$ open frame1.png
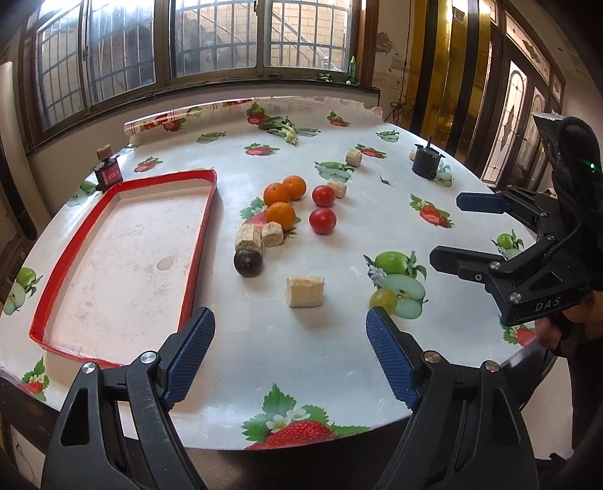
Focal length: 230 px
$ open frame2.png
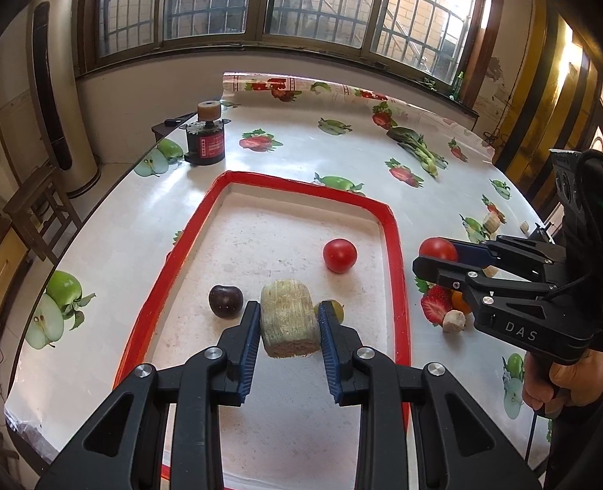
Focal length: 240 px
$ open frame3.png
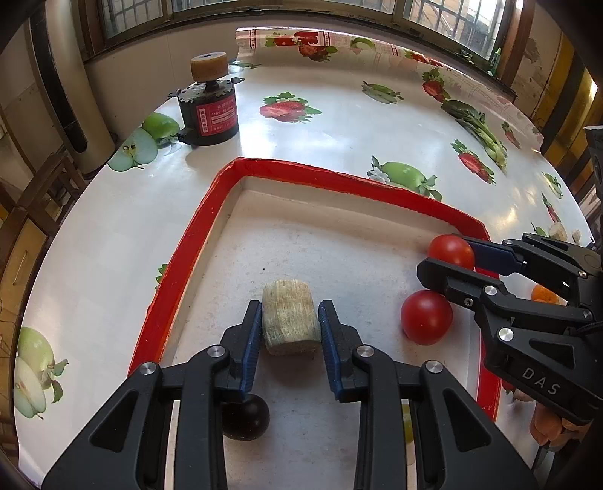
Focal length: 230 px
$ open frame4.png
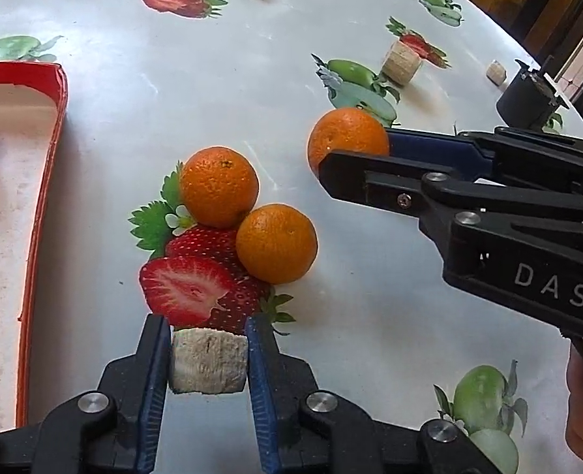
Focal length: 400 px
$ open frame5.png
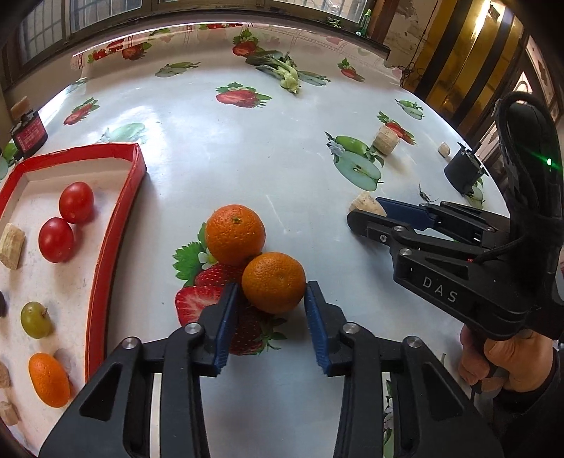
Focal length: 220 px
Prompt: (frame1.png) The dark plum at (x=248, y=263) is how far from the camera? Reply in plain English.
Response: The distance from the camera to the dark plum at (x=248, y=263) is 21.7 cm.

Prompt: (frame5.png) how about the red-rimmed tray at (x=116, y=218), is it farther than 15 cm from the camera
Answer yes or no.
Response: No.

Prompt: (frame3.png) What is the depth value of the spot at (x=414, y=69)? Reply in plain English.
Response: The distance from the camera to the spot at (x=414, y=69) is 32.3 cm.

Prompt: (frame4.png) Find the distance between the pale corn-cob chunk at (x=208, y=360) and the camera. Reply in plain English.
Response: Measured from the camera, the pale corn-cob chunk at (x=208, y=360) is 10.6 cm away.

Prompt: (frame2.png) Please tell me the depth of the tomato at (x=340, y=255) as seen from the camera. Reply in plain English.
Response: Looking through the camera, the tomato at (x=340, y=255) is about 21.3 cm away.

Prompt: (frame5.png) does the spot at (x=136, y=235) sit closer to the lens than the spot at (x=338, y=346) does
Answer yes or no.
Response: No.

